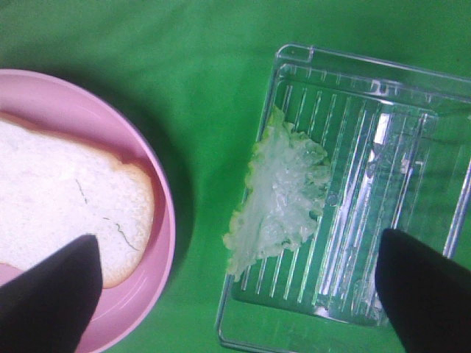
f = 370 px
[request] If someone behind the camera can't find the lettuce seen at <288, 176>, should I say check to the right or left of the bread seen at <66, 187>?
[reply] Right
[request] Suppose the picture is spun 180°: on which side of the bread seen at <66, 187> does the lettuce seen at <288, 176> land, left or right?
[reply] Left
